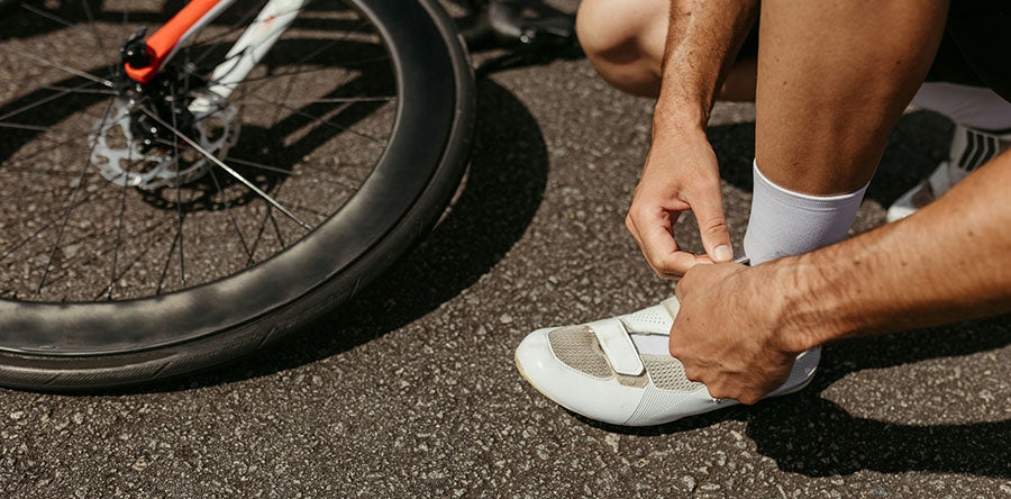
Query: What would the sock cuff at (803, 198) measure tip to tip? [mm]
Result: approx. 84 mm
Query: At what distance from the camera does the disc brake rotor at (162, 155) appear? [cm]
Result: approx. 100.7 cm
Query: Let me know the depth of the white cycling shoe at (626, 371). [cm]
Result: approx. 82.8 cm
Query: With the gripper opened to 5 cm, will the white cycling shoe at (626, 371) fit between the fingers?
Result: no
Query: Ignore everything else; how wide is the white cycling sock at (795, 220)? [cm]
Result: approx. 9.2 cm
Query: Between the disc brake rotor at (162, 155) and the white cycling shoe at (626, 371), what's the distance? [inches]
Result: approx. 22.6 in
